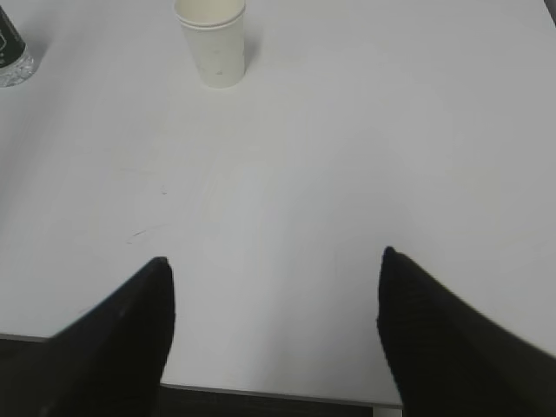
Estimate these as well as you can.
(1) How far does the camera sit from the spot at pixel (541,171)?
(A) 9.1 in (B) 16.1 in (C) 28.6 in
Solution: (B)
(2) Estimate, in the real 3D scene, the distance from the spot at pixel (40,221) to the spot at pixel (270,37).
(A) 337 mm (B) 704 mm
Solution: (A)
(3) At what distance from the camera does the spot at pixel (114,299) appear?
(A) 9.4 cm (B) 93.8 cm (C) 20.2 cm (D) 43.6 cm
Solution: (A)
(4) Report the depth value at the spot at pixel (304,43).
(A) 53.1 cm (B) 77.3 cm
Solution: (A)
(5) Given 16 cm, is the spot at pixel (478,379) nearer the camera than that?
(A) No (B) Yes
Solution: (B)
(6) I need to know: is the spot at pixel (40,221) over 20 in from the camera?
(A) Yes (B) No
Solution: (B)
